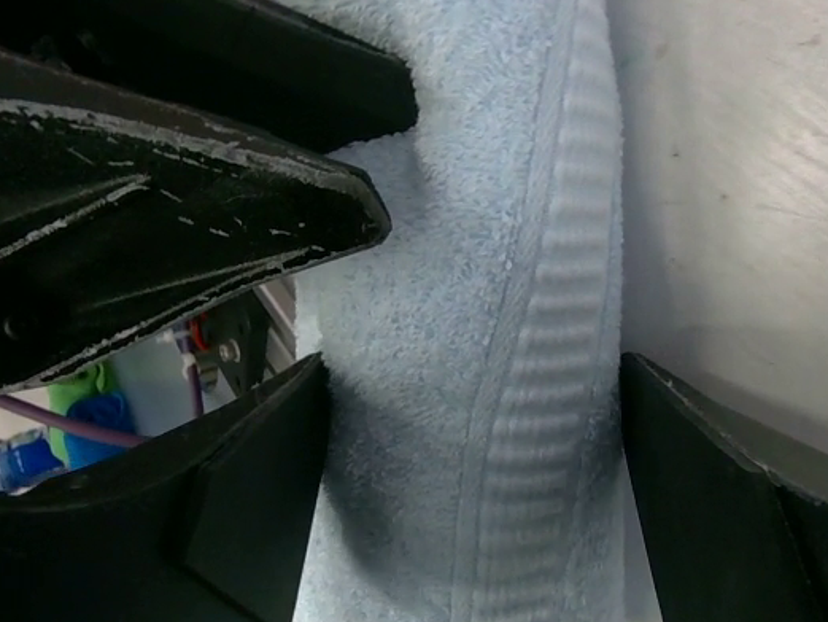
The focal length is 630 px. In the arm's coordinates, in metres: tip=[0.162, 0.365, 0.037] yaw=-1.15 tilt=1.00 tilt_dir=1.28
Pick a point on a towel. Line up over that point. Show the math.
Towel: pixel (466, 536)
Where the gripper would land: (475, 368)
Offset right in the picture: about 0.026 m
Offset up in the picture: about -0.019 m
Picture right, in the arm's axes = (cos(yaw), sin(yaw)) = (cos(-1.15), sin(-1.15)) = (0.408, -0.913)
Picture up, in the arm's axes = (-sin(yaw), cos(yaw)) = (0.913, 0.408)
Move = offset right * picture right + offset up * picture up = 0.026 * (0.408, -0.913) + (-0.019) * (0.913, 0.408) = (-0.007, -0.031) m
New position = tip + move = (0.162, 0.365) + (-0.007, -0.031) = (0.155, 0.334) m
Distance to move = sqrt((-0.007)^2 + (-0.031)^2) = 0.032 m
Lined up before moving (within 0.02 m)? 0.032 >= 0.02, so no
